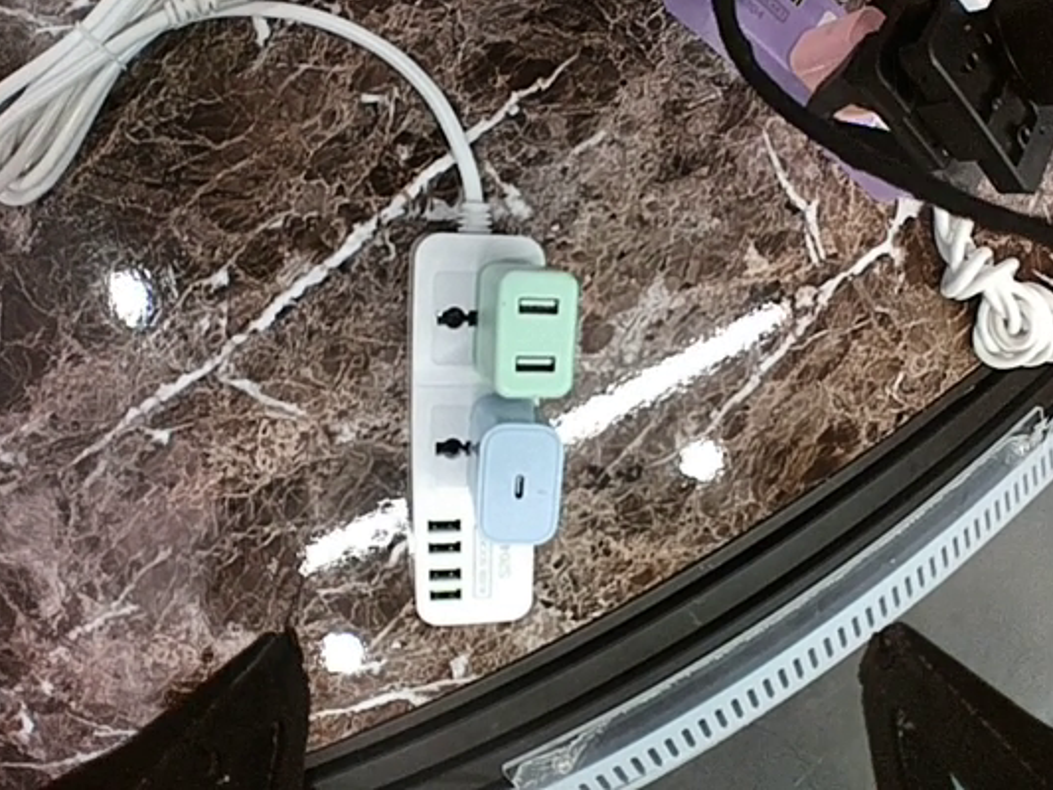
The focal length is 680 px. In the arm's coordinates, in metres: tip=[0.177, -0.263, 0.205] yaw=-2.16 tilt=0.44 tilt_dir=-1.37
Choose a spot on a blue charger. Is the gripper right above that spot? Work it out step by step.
Blue charger: pixel (518, 473)
Going straight down, the gripper lands at: (450, 421)
Gap right in the image ~ 0.016 m
Gap up in the image ~ -0.008 m
Image right, in the arm's axes = (cos(yaw), sin(yaw)) = (cos(-2.16), sin(-2.16)) = (-0.556, -0.831)
Image up, in the arm's axes = (-sin(yaw), cos(yaw)) = (0.831, -0.556)
Move = gap right * image right + gap up * image up = 0.016 * (-0.556, -0.831) + (-0.008) * (0.831, -0.556) = (-0.016, -0.009) m
Target = tip + move = (0.177, -0.263) + (-0.016, -0.009) = (0.161, -0.272) m
Distance to move = sqrt((-0.016)**2 + (-0.009)**2) = 0.018 m
Lined up (within 0.02 m)? 0.018 < 0.02, so yes
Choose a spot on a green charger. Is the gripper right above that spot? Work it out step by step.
Green charger: pixel (526, 305)
Going straight down, the gripper lands at: (450, 421)
Gap right in the image ~ 0.020 m
Gap up in the image ~ 0.045 m
Image right, in the arm's axes = (cos(yaw), sin(yaw)) = (cos(-2.16), sin(-2.16)) = (-0.556, -0.831)
Image up, in the arm's axes = (-sin(yaw), cos(yaw)) = (0.831, -0.556)
Move = gap right * image right + gap up * image up = 0.020 * (-0.556, -0.831) + 0.045 * (0.831, -0.556) = (0.026, -0.042) m
Target = tip + move = (0.177, -0.263) + (0.026, -0.042) = (0.203, -0.305) m
Distance to move = sqrt(0.026**2 + (-0.042)**2) = 0.049 m
Lined up (within 0.02 m)? 0.049 >= 0.02, so no
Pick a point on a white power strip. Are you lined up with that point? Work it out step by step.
White power strip: pixel (473, 581)
Going straight down, the gripper lands at: (450, 421)
Gap right in the image ~ 0.004 m
Gap up in the image ~ -0.069 m
Image right, in the arm's axes = (cos(yaw), sin(yaw)) = (cos(-2.16), sin(-2.16)) = (-0.556, -0.831)
Image up, in the arm's axes = (-sin(yaw), cos(yaw)) = (0.831, -0.556)
Move = gap right * image right + gap up * image up = 0.004 * (-0.556, -0.831) + (-0.069) * (0.831, -0.556) = (-0.060, 0.035) m
Target = tip + move = (0.177, -0.263) + (-0.060, 0.035) = (0.117, -0.228) m
Distance to move = sqrt((-0.060)**2 + 0.035**2) = 0.069 m
Lined up (within 0.02 m)? 0.069 >= 0.02, so no
